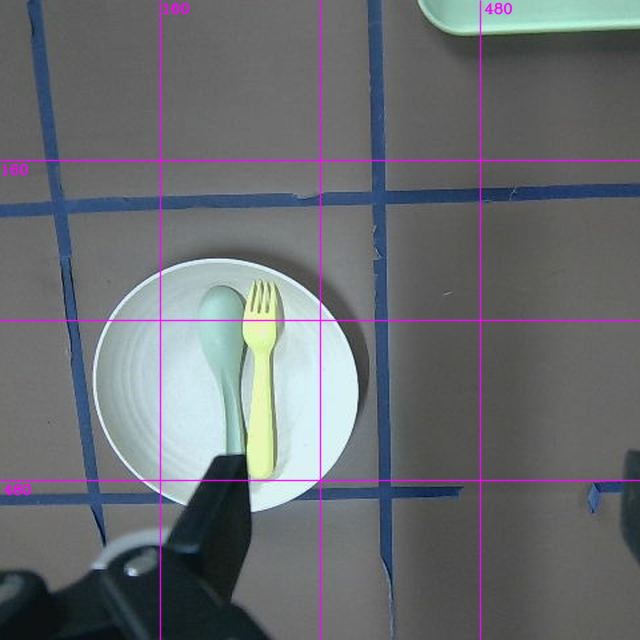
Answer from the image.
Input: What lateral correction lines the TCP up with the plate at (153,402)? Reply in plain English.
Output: The lateral move that lines the hand up with the plate at (153,402) is 20.4 centimetres left.
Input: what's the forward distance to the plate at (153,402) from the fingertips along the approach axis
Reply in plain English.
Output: Depth-wise, along the approach, the plate at (153,402) lies in front of the fingers by 31.4 centimetres.
